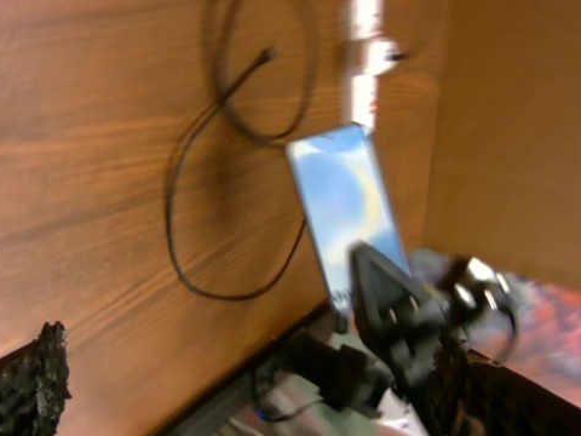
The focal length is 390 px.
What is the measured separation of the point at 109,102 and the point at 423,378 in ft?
1.152

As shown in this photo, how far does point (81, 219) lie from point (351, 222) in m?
0.242

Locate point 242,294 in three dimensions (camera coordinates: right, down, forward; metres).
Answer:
(-0.067, 0.106, 0.541)

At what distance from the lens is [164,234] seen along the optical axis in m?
0.413

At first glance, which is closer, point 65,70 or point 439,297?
point 65,70

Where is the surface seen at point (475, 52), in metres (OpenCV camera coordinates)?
(0.382, -0.344, 0.851)

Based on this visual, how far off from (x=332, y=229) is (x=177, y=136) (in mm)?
185

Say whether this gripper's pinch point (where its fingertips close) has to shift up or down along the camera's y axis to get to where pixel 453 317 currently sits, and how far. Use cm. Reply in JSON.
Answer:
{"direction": "down", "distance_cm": 5.7}

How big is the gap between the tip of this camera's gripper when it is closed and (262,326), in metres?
0.515

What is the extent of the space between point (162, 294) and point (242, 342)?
0.591 feet

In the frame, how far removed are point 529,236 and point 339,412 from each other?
626mm

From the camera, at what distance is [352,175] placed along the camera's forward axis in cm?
35.3

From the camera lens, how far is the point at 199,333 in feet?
1.604

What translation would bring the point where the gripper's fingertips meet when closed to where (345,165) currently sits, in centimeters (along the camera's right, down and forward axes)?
(5.7, -8.0, 25.6)

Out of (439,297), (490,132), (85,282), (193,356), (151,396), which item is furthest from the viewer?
(490,132)

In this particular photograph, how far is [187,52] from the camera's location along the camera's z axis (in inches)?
15.09

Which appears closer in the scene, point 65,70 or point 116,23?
point 65,70

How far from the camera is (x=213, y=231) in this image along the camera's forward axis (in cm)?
46.9

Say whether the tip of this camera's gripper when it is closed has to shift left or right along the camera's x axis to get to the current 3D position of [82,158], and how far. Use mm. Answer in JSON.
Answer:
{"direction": "left", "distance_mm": 171}

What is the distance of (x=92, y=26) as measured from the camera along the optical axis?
0.308 meters

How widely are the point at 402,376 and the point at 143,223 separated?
0.275 metres

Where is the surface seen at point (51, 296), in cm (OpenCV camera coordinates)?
(-21.3, 7.0, 33.0)

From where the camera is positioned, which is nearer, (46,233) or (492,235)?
(46,233)

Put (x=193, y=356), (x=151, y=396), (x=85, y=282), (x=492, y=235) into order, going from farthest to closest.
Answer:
(x=492, y=235), (x=193, y=356), (x=151, y=396), (x=85, y=282)

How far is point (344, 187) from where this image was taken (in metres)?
0.352

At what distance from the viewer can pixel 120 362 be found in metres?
0.406

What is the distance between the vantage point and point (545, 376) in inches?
39.07
